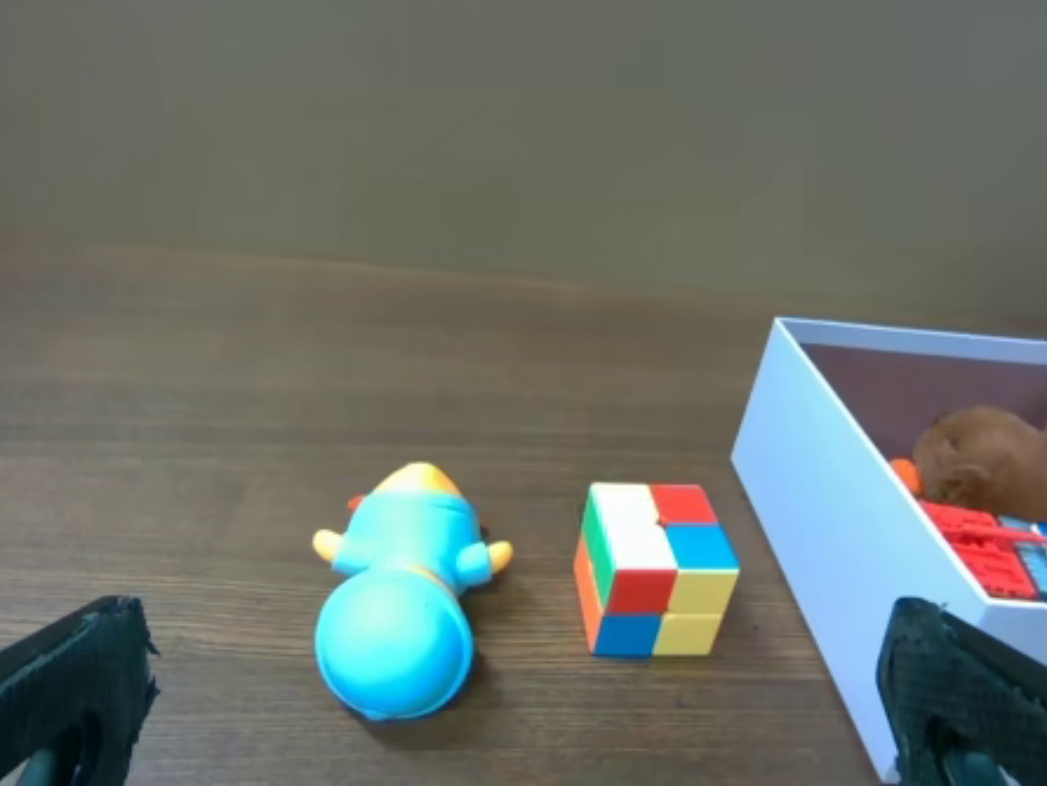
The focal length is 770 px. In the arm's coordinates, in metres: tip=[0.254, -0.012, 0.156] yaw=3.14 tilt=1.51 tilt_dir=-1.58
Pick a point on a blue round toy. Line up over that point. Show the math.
Blue round toy: pixel (396, 624)
Spot straight below the gripper: below the image
Offset right in the image ≈ -0.024 m
Offset up in the image ≈ 0.109 m
Image right, in the arm's axes = (cos(yaw), sin(yaw)) = (cos(3.14), sin(3.14)) = (-1.000, 0.002)
Image up, in the arm's axes = (-sin(yaw), cos(yaw)) = (-0.002, -1.000)
Move = offset right · image right + offset up · image up = -0.024 · (-1.000, 0.002) + 0.109 · (-0.002, -1.000) = (0.024, -0.109) m
New position = tip + move = (0.254, -0.012) + (0.024, -0.109) = (0.278, -0.121) m
Length of the move = √(0.024² + (-0.109)²) = 0.112 m
Lined up before moving (within 0.02 m)? 0.112 ≥ 0.02, so no
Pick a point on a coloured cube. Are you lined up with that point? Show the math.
Coloured cube: pixel (657, 568)
Spot straight below the gripper: below the image
Offset right in the image ≈ 0.067 m
Offset up in the image ≈ 0.140 m
Image right, in the arm's axes = (cos(yaw), sin(yaw)) = (cos(3.14), sin(3.14)) = (-1.000, 0.002)
Image up, in the arm's axes = (-sin(yaw), cos(yaw)) = (-0.002, -1.000)
Move = offset right · image right + offset up · image up = 0.067 · (-1.000, 0.002) + 0.140 · (-0.002, -1.000) = (-0.067, -0.140) m
New position = tip + move = (0.254, -0.012) + (-0.067, -0.140) = (0.187, -0.152) m
Length of the move = √((-0.067)² + (-0.140)²) = 0.155 m
Lined up (within 0.02 m)? 0.155 ≥ 0.02, so no
